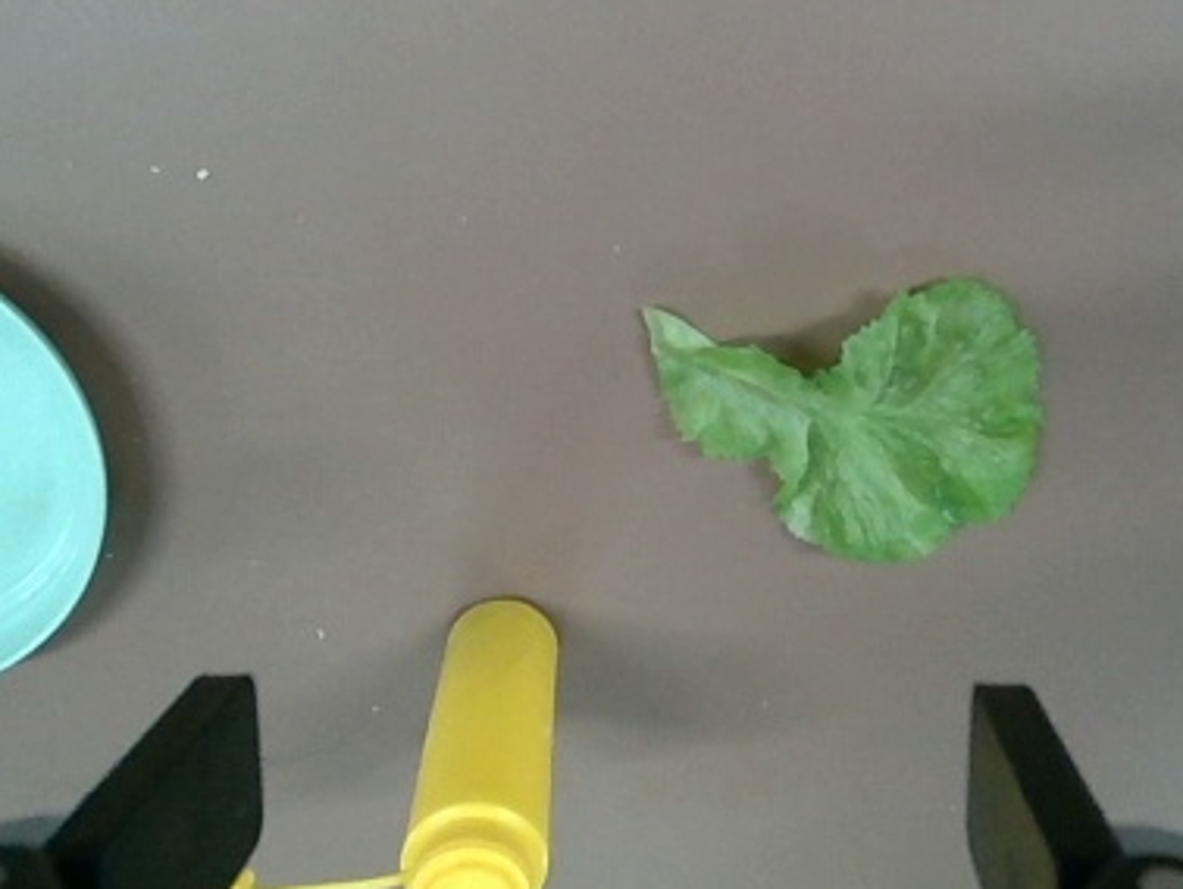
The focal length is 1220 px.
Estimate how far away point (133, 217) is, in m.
0.469
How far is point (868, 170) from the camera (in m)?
0.477
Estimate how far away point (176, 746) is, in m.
0.129
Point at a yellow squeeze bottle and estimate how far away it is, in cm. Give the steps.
Position in the image: (480, 831)
Opposite edges: (417, 778), (549, 805)
Size in pixels = √((549 − 417)² + (805 − 778)²) = 135 px
True size ≈ 4.7 cm
Depth = focal length × true size ÷ size in pixels = 1220 × 4.7 ÷ 135 = 42.5 cm
